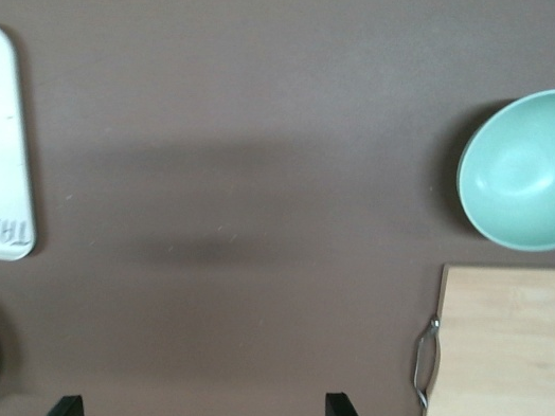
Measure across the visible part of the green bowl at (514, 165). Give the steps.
True size ≈ 12.4 cm
Edges: (513, 103), (513, 248)
Size in the image = 248 - 103 = 145 px
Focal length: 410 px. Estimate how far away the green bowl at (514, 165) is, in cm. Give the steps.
Depth = focal length * true size / size in the image = 410 * 12.4 / 145 = 35.1 cm
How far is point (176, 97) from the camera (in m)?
0.42
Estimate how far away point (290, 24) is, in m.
0.39
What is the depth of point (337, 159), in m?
0.41
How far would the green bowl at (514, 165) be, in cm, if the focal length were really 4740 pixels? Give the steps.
Depth = focal length * true size / size in the image = 4740 * 12.4 / 145 = 405.4 cm
